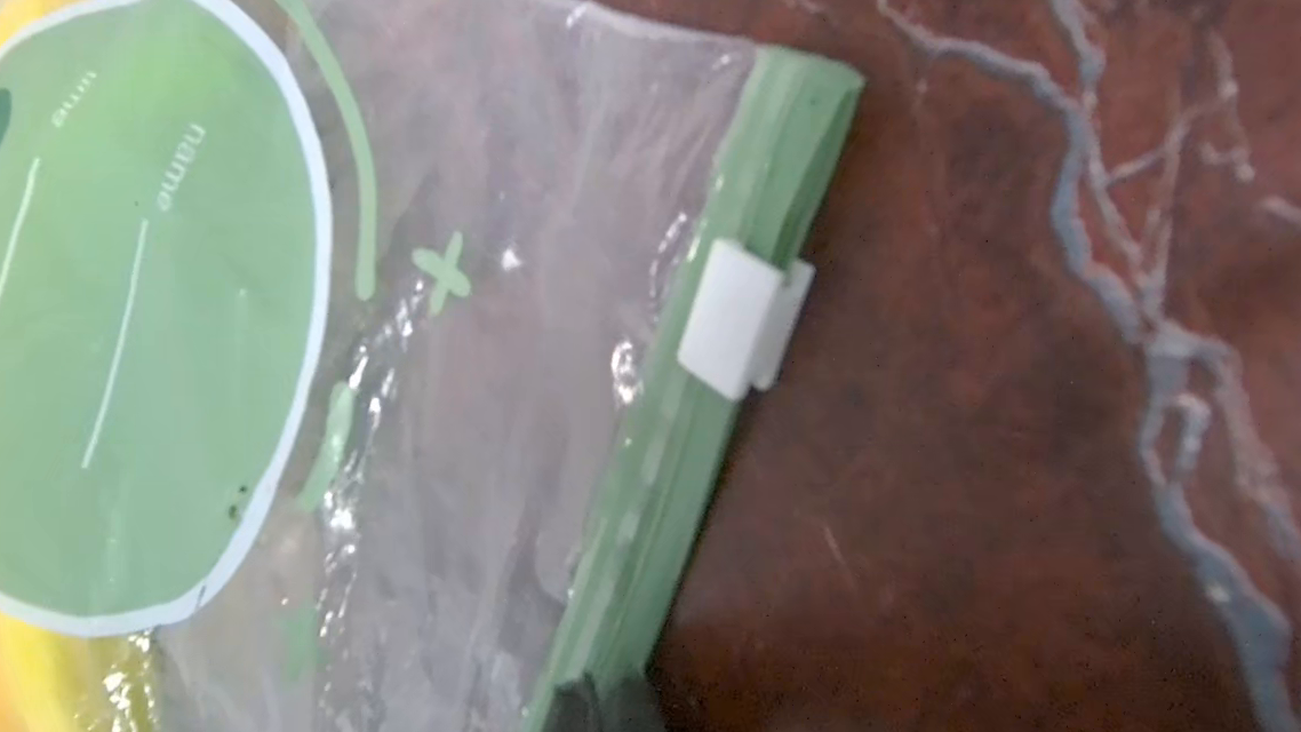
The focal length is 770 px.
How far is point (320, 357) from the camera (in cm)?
11.8
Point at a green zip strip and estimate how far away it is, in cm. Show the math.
Position in the image: (773, 161)
Opposite edges: (595, 503), (694, 540)
Span in pixels = √((694 − 595)² + (540 − 503)²) = 106 px
Real span ≈ 1.2 cm
Distance from the camera = focal length × real span ÷ span in pixels = 770 × 1.2 ÷ 106 = 8.7 cm
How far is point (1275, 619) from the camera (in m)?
0.06
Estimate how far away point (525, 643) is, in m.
0.10
